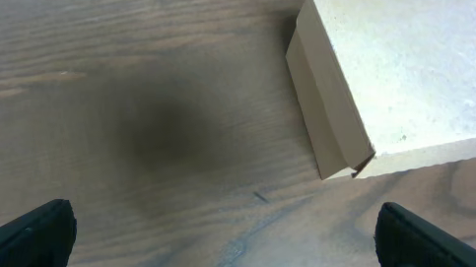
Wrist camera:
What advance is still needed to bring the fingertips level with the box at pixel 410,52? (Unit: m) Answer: The box at pixel 410,52 is 0.150 m ahead.
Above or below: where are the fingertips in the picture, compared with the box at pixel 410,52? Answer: The fingertips appear below the box at pixel 410,52 in the picture.
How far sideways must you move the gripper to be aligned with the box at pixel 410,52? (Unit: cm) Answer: About 13.6 cm to the right, I think.
